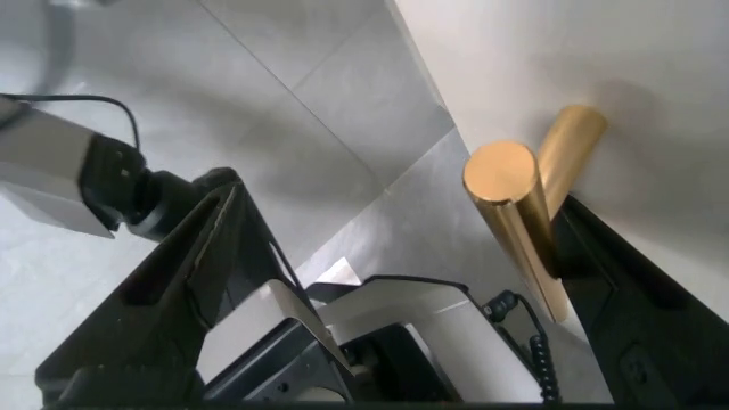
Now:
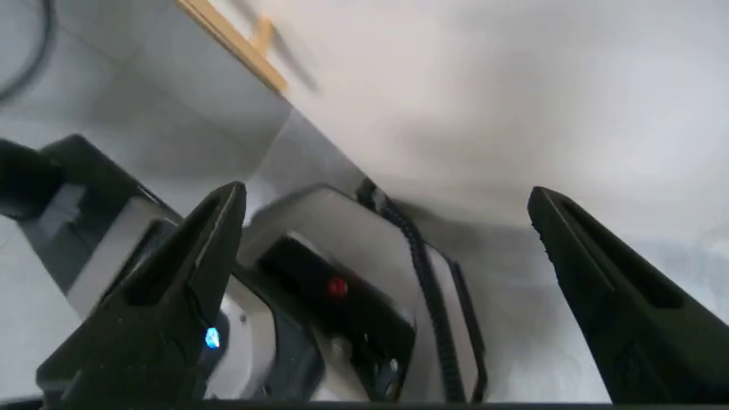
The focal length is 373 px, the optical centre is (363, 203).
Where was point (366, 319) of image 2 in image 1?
out of view
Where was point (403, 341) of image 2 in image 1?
out of view
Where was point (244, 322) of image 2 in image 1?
out of view
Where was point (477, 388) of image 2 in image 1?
out of view
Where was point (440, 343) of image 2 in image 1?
out of view
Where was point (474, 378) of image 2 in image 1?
out of view
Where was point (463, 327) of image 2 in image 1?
out of view
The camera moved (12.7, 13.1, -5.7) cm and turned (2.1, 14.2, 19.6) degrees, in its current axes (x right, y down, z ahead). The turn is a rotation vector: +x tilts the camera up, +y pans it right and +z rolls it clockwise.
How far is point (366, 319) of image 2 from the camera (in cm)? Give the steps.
In image 1: out of view, so can't triangulate
Depth by eye ≈ 57.8 cm
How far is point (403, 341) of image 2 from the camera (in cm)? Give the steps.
In image 1: out of view, so can't triangulate
Depth by eye ≈ 55.3 cm
